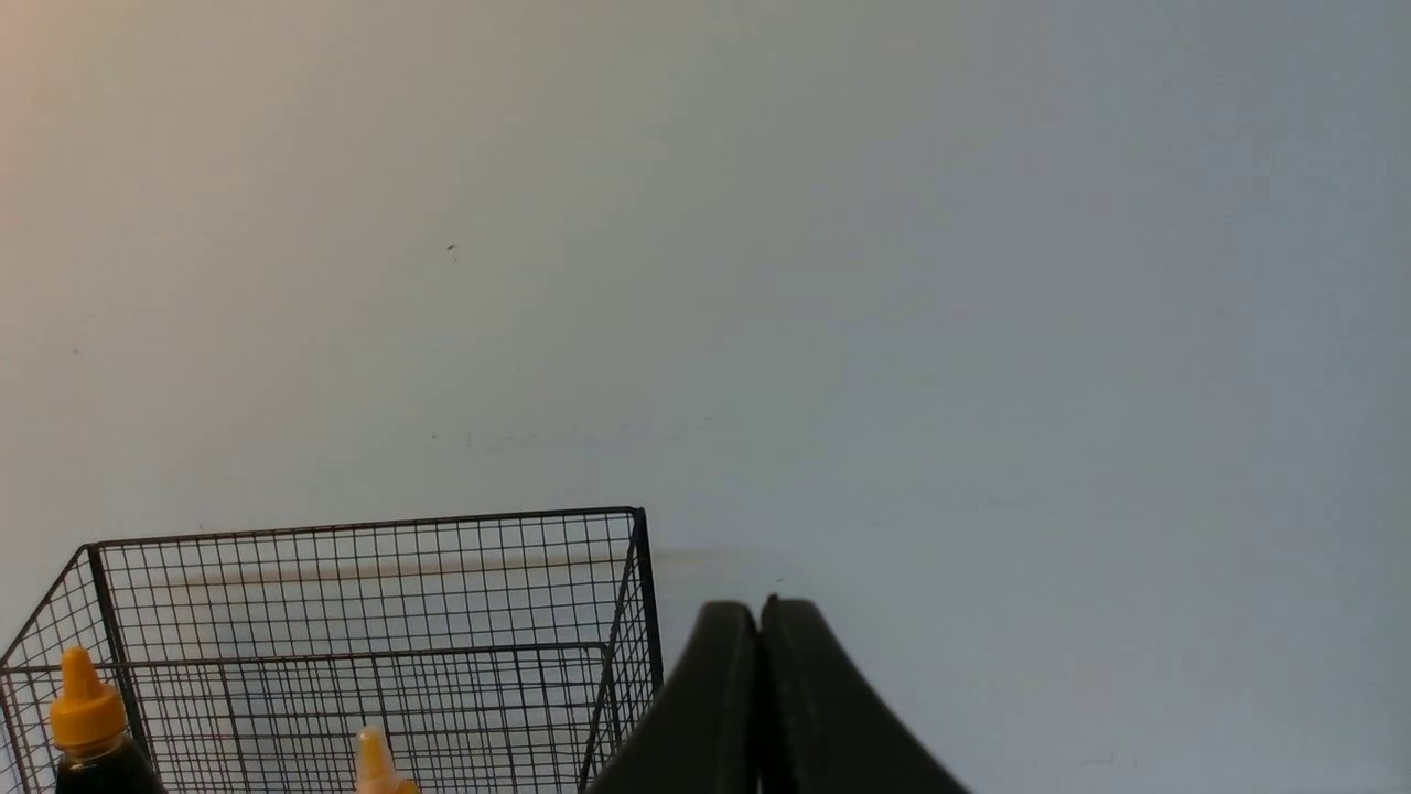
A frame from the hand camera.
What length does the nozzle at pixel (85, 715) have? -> Roughly 49 millimetres.
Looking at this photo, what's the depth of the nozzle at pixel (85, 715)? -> Roughly 505 millimetres.
